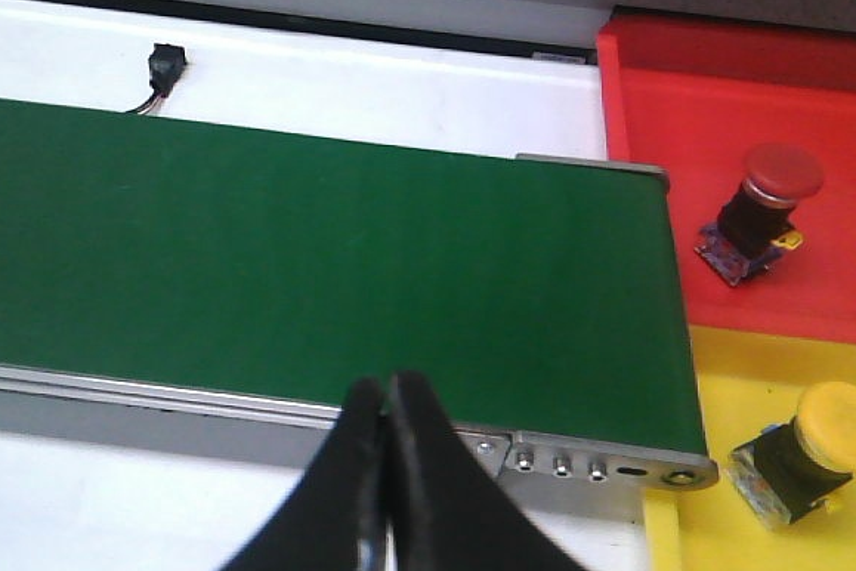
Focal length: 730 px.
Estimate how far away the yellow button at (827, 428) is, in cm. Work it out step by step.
Physical size ≈ 3.3 cm
Edge pixels: (827, 382), (827, 466)
Size in pixels = 466 - 382 = 84 px
Depth = focal length * physical size / size in pixels = 730 * 3.3 / 84 = 28.7 cm
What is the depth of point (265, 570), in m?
0.067
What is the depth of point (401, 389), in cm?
11.0
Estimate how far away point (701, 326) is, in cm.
36.5
